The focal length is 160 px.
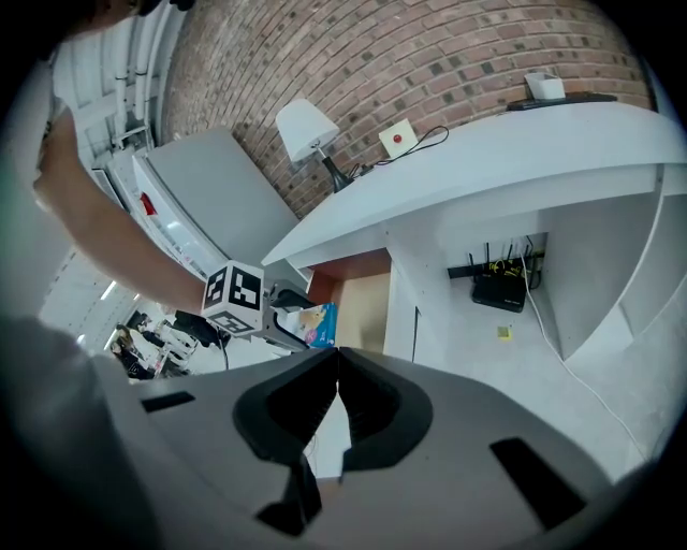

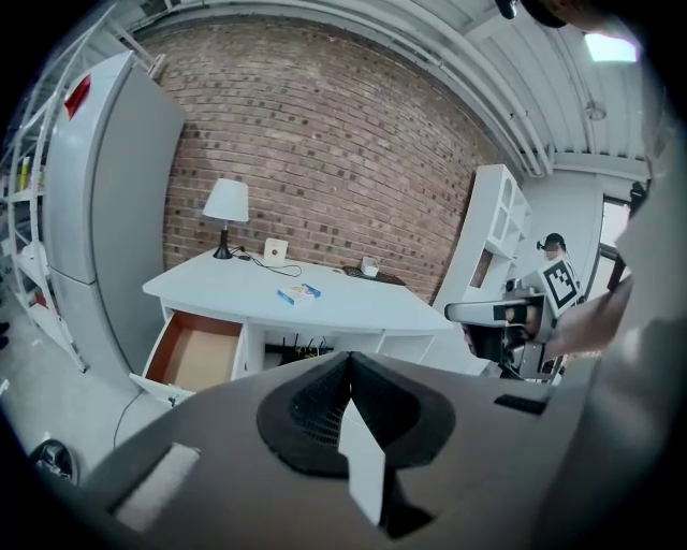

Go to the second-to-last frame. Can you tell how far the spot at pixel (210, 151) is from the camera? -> Relative to the camera, the spot at pixel (210, 151) sits at a depth of 61.1 cm.
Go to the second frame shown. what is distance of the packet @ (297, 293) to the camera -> Along the camera's viewing axis, the packet @ (297, 293) is 54.5 cm out.
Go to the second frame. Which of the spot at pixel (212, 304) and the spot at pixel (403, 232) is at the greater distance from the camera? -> Between the spot at pixel (212, 304) and the spot at pixel (403, 232), the object deeper in the scene is the spot at pixel (403, 232).
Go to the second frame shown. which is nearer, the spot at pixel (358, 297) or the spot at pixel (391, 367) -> Of the spot at pixel (391, 367) and the spot at pixel (358, 297), the one nearer the lens is the spot at pixel (391, 367).
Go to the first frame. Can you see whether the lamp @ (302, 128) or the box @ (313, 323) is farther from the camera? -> Depth comparison of the lamp @ (302, 128) and the box @ (313, 323): the farther is the lamp.
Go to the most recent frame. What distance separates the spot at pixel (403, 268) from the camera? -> The camera's distance to the spot at pixel (403, 268) comes out to 125.1 cm.
